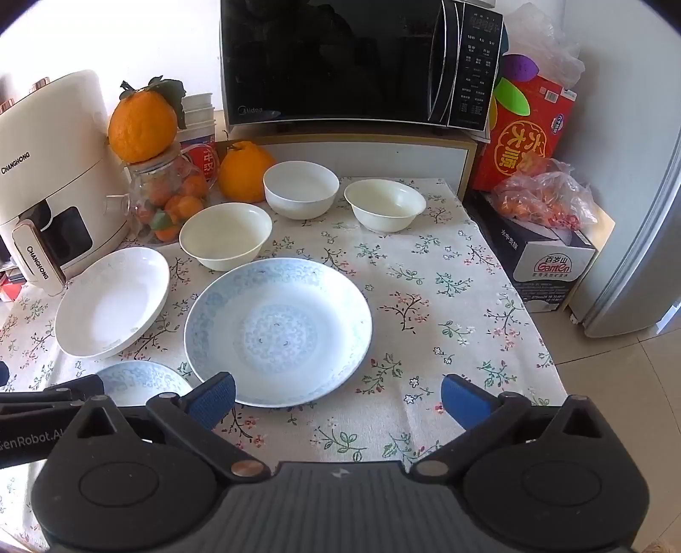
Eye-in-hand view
| closer to viewer point (392, 175) vs point (477, 331) | Point (477, 331) |
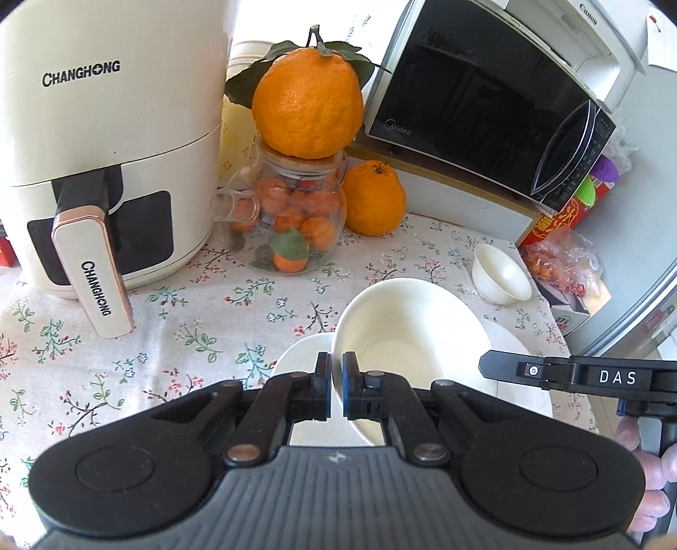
| closer to viewer point (467, 73) vs point (381, 524) | Point (381, 524) |
